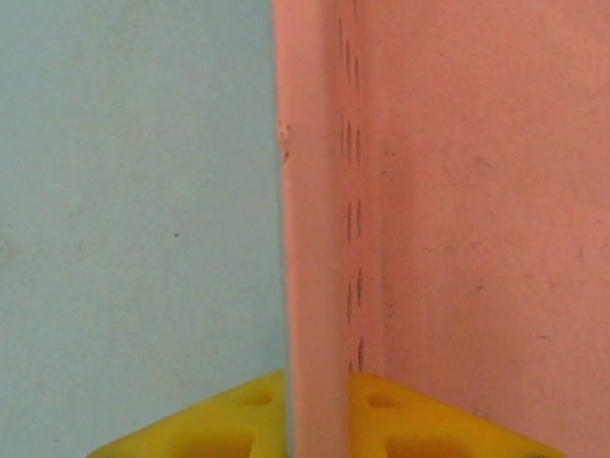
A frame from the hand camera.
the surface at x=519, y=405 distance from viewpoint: 13.6 cm.
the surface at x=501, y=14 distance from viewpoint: 13.0 cm.
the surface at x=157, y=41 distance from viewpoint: 14.3 cm.
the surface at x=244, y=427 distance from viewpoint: 7.4 cm.
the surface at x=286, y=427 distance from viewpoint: 7.2 cm.
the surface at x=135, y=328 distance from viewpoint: 15.2 cm.
